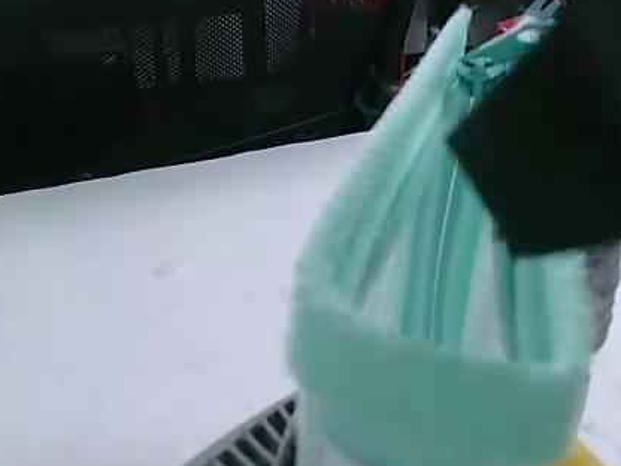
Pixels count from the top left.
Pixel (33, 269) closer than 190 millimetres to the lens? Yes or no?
No
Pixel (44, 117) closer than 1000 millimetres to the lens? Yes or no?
Yes
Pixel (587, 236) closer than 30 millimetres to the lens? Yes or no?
No
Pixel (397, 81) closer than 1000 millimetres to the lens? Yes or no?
Yes
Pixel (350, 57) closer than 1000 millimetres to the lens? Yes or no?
Yes
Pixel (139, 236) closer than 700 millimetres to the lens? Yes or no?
Yes
